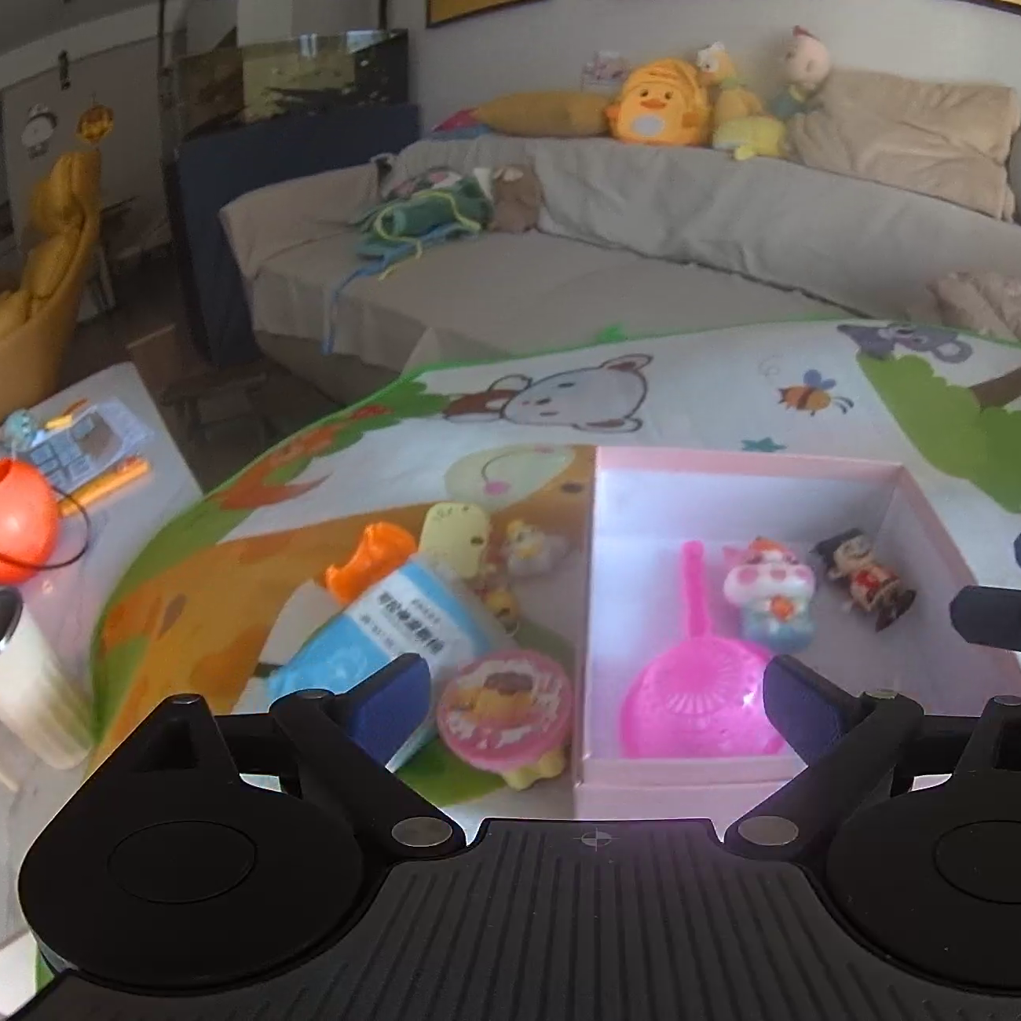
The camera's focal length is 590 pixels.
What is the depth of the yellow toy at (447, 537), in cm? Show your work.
Actual size ≈ 4.0 cm
Opposite edges: (421, 532), (487, 546)
Apparent size = √((487 − 421)² + (546 − 532)²) = 67 px
Depth = focal length × actual size / apparent size = 590 × 4.0 / 67 = 35.2 cm
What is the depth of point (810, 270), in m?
1.06
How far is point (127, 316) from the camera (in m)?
2.41
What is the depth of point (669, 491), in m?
0.34
